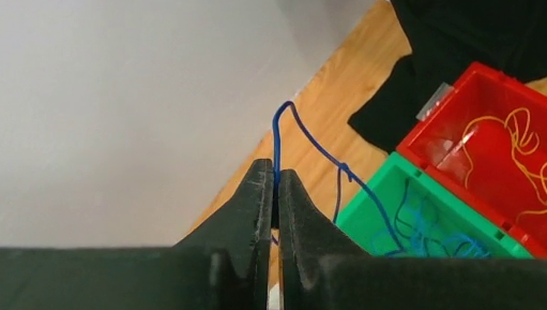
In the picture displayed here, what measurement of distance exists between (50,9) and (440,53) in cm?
37.9

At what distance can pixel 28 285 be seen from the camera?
0.034 metres

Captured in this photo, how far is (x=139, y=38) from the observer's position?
47.2 cm

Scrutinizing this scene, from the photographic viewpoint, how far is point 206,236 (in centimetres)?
8.8

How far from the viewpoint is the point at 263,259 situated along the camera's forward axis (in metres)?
0.080

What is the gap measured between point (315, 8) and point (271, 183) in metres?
0.513

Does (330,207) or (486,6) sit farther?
(330,207)

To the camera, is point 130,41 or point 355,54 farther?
point 355,54

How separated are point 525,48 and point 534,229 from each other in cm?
19.2

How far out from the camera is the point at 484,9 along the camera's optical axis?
0.449 metres

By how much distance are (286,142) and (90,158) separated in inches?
9.88

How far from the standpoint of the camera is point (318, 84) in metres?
0.644

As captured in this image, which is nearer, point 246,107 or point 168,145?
point 168,145

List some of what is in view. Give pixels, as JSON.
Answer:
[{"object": "thin blue wire", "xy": [277, 144]}]

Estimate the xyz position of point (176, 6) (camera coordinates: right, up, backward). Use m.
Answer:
(-0.103, 0.156, -0.478)

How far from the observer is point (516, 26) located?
0.464 meters

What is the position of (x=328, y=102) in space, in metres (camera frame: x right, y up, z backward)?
(0.074, 0.071, -0.622)

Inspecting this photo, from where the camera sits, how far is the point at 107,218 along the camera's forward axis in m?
0.567
